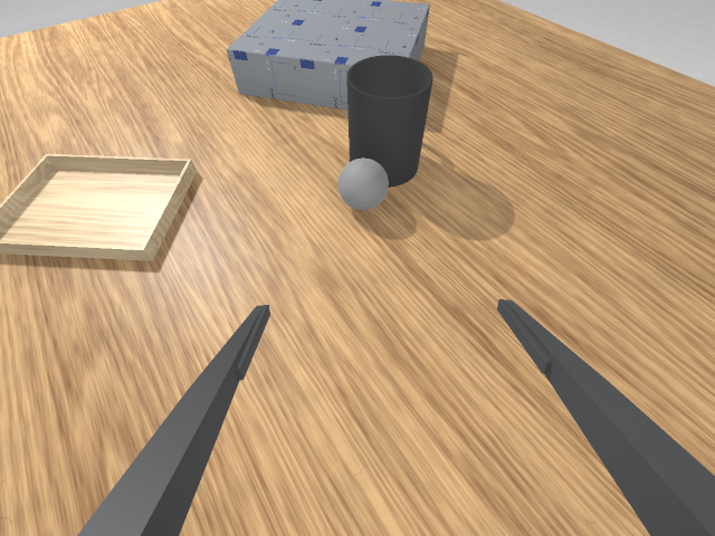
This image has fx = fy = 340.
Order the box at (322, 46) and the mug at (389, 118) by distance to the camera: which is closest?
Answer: The mug
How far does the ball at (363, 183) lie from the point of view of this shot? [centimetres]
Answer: Approximately 35.9 centimetres
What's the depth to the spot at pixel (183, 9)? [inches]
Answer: Approximately 29.3 inches
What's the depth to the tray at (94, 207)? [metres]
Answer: Approximately 0.406 metres
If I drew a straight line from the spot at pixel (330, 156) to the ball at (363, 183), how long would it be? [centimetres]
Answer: Approximately 12.4 centimetres
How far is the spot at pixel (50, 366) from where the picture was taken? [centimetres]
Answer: Approximately 30.1 centimetres
